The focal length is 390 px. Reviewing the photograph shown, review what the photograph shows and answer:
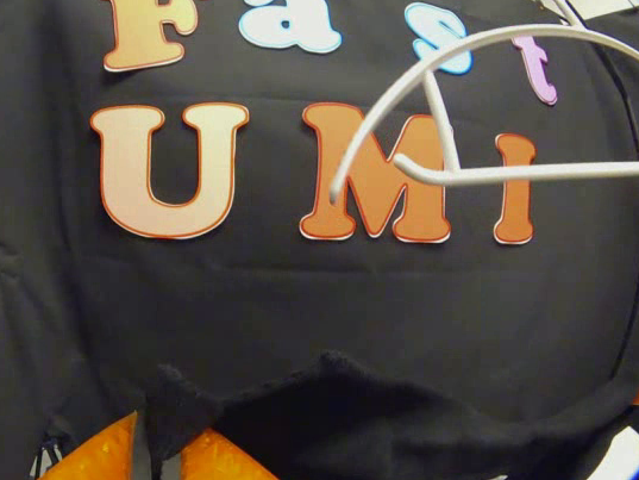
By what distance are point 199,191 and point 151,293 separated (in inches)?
10.51

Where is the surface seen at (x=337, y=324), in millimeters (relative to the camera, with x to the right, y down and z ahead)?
(46, 197, 795)

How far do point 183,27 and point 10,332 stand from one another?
2.859 ft

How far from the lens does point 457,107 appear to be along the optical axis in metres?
0.794

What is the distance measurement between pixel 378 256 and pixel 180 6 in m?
0.756

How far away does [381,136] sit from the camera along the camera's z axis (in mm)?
774

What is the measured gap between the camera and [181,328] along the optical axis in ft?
2.447

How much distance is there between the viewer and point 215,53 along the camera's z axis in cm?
70.3

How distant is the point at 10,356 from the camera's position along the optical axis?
58.5 cm

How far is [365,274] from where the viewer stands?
79.3cm

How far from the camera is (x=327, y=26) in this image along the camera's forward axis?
2.500ft

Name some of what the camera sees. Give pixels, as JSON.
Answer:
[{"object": "bare white hanger", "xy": [537, 104]}, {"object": "black garment", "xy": [408, 424]}]

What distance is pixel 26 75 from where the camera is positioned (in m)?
0.591

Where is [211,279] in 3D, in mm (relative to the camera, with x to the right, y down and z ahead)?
(-216, 91, 741)

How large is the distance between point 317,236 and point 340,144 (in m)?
0.211
